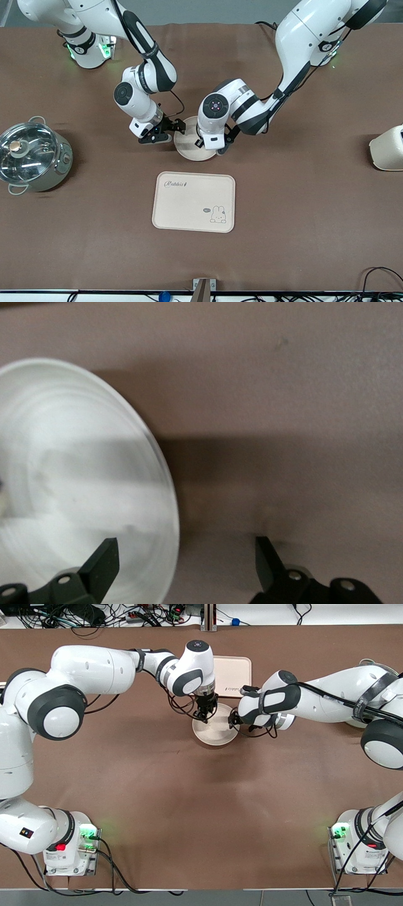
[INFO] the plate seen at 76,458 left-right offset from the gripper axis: Left by 3 in.
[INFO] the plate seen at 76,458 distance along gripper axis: 1 in.
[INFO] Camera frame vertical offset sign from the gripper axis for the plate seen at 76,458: Up.
